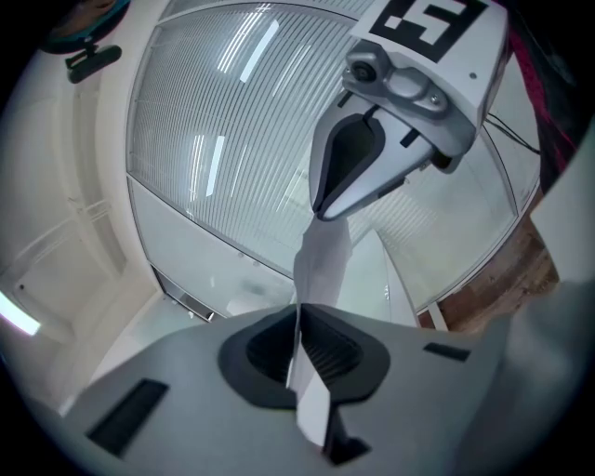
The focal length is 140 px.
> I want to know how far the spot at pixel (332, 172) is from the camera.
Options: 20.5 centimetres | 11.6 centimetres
11.6 centimetres
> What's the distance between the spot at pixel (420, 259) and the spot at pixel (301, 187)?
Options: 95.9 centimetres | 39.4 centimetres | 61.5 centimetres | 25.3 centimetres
61.5 centimetres
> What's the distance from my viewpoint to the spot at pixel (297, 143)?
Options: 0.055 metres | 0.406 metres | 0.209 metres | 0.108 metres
0.406 metres
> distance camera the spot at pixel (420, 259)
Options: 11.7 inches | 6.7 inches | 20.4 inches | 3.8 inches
20.4 inches
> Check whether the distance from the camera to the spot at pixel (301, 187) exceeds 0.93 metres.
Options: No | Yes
No
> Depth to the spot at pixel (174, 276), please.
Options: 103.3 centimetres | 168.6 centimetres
103.3 centimetres
